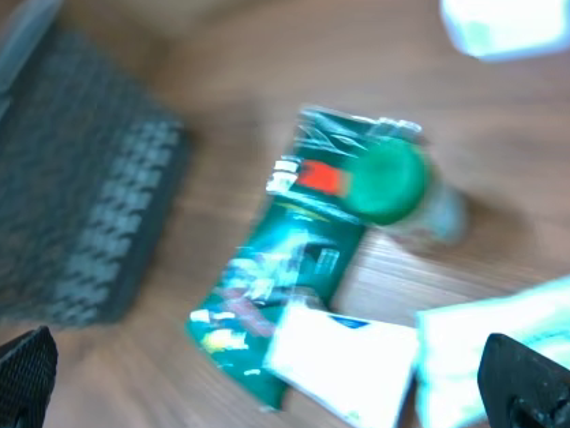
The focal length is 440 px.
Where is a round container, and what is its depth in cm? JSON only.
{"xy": [400, 196], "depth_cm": 31.0}
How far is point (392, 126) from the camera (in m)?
0.452
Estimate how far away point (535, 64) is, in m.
0.380
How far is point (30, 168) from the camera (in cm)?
51.9
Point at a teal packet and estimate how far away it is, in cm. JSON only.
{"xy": [293, 255], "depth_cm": 43.2}
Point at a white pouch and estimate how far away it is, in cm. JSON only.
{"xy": [558, 316], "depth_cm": 26.0}
